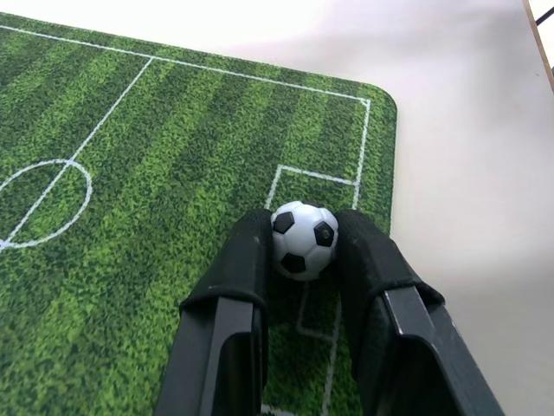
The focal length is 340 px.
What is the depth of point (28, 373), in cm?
8.0
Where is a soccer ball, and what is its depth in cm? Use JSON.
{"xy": [302, 240], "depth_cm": 8.9}
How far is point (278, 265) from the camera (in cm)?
9.2
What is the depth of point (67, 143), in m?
0.122
